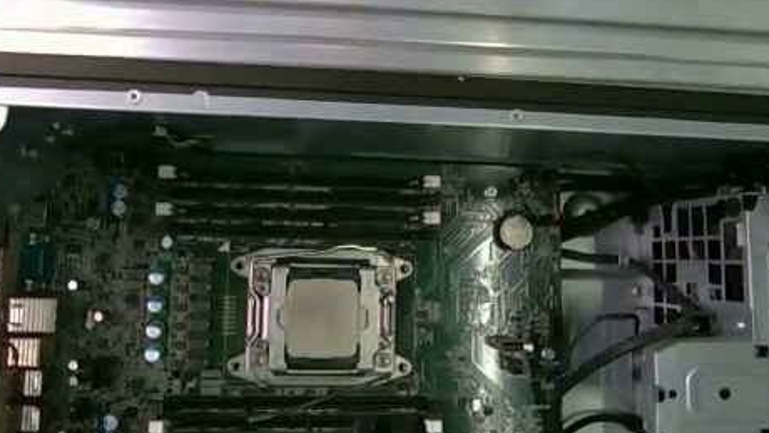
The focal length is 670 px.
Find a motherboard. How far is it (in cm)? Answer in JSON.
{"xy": [244, 305], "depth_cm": 37.4}
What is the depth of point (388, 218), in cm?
38.7
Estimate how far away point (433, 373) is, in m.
0.38
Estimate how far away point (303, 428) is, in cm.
36.8
